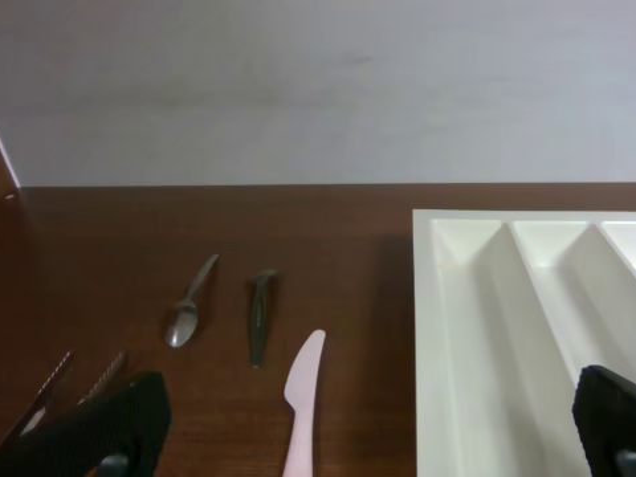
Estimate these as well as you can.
Query: If the white knife at (301, 383) and the shiny metal spoon at (183, 326) were both pushed leftward across the camera's view, which of the white knife at (301, 383) or the shiny metal spoon at (183, 326) would be in the lead?
Result: the shiny metal spoon
Query: In a frame centered on the white knife at (301, 383) with image x pointing right, is the x coordinate of the shiny metal spoon at (183, 326) positive or negative?
Result: negative
